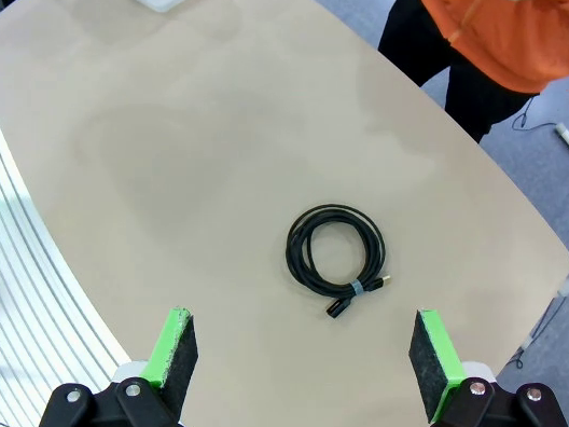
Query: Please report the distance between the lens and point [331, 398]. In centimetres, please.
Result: 45.9 centimetres from the camera.
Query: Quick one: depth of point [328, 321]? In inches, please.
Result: Approximately 19.2 inches.
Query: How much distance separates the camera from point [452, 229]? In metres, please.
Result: 0.529 metres or so.
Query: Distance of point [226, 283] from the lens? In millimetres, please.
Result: Its depth is about 501 millimetres.
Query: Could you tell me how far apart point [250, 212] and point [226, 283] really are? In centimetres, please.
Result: Best guess: 10.0 centimetres.
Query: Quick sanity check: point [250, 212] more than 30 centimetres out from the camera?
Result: yes
